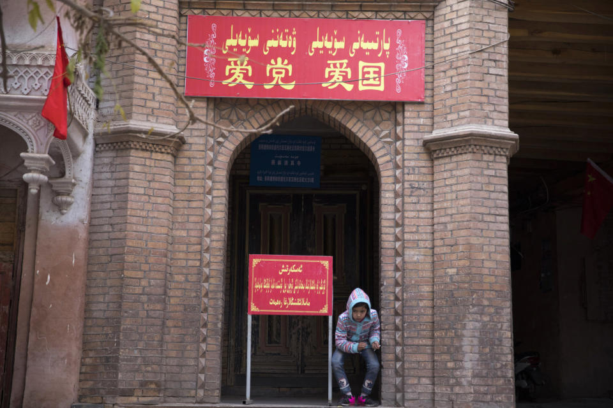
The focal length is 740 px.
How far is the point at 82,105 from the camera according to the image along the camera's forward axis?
8211mm

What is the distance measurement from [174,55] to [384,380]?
14.9 ft

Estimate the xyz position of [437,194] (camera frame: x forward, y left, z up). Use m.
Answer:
(8.64, -1.52, 0.12)

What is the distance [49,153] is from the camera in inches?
336

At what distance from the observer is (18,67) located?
7.41 metres

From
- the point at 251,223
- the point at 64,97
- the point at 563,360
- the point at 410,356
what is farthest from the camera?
the point at 563,360

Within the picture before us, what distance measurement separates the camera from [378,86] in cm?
892

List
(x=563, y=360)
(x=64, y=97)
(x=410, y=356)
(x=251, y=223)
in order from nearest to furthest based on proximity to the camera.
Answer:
(x=64, y=97)
(x=410, y=356)
(x=251, y=223)
(x=563, y=360)

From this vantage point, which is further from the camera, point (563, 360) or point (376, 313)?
point (563, 360)

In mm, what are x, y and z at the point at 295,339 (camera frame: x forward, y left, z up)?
(11320, 161, -2071)

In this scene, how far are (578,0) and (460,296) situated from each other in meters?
4.55

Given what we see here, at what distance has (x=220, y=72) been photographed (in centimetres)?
894

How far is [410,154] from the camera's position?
8.85 metres

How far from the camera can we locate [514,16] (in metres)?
10.1

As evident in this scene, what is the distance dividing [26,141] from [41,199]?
3.97 ft

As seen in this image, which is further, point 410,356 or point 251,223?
point 251,223

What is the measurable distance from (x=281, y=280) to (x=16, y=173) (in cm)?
339

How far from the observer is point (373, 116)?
905cm

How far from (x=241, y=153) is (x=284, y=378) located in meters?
3.47

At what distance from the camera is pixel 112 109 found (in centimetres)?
875

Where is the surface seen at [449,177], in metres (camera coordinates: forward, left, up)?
(8.59, -1.66, 0.31)

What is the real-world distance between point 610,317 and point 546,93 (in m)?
4.81

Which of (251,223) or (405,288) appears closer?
(405,288)
